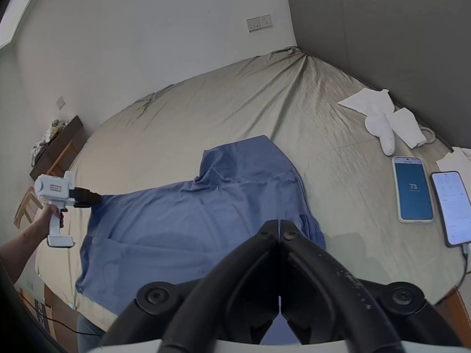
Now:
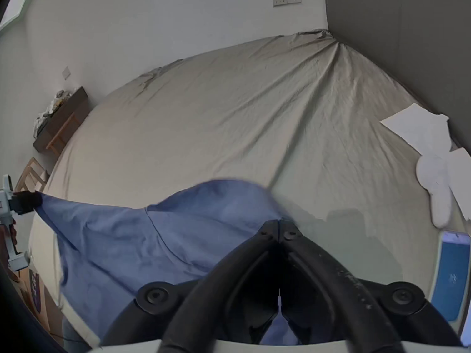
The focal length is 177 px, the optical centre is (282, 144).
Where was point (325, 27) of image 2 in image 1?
[294, 44]
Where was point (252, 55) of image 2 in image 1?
[237, 74]
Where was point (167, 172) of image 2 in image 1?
[186, 158]
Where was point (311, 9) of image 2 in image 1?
[281, 31]
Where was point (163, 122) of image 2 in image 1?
[173, 129]
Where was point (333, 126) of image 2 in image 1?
[304, 110]
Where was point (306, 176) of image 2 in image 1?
[289, 139]
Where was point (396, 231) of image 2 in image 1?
[355, 159]
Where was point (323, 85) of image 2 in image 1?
[295, 87]
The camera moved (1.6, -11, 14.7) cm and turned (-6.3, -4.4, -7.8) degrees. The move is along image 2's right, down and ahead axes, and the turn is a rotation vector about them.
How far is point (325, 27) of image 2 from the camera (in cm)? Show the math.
In image 1: (294, 44)
Lens distortion: too large to triangulate
Depth ~ 97.9 cm
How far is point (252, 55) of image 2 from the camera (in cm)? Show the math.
In image 1: (237, 74)
Lens distortion: too large to triangulate
Depth ~ 77.8 cm
